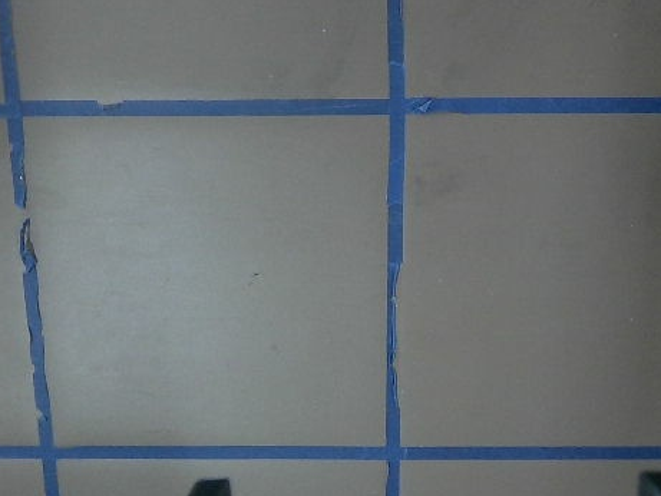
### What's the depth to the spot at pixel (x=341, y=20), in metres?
0.417

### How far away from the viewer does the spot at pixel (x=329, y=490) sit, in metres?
0.484

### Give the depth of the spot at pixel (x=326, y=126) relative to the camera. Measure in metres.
0.431

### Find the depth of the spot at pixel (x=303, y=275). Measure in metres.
0.452

